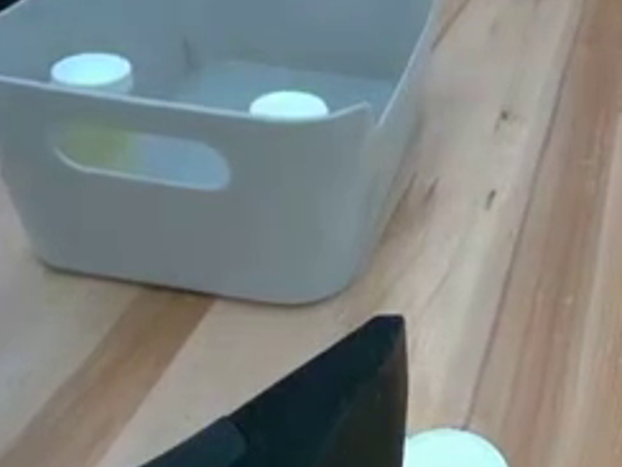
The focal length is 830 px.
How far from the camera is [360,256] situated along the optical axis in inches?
12.66

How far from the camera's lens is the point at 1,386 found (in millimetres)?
293

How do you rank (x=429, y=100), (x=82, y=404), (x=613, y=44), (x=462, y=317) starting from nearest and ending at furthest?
(x=82, y=404)
(x=462, y=317)
(x=429, y=100)
(x=613, y=44)

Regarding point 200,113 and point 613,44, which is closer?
point 200,113

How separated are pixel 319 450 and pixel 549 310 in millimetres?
253

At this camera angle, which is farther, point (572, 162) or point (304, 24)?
point (304, 24)

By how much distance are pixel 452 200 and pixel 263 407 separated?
294 millimetres

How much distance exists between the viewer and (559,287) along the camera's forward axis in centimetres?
31.8

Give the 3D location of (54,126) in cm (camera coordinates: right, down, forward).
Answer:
(-7.9, -3.5, 28.6)

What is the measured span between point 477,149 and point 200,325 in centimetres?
16.6

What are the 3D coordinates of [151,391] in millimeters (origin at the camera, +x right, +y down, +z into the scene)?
(-50, 51, 288)

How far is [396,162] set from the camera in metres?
0.357

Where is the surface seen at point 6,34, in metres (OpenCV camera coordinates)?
(-0.105, -0.071, 0.320)

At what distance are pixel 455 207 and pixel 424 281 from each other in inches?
2.08

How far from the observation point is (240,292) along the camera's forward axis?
31.6cm

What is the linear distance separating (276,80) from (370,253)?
0.156m

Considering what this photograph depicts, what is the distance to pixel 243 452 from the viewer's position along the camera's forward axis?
7.2 centimetres

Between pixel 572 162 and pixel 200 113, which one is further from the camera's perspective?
pixel 572 162

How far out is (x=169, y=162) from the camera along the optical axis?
0.289 meters

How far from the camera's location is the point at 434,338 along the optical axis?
11.81 inches

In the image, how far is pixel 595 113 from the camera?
429mm

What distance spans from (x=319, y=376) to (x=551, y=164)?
0.325m

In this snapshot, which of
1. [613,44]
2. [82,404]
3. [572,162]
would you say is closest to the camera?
[82,404]
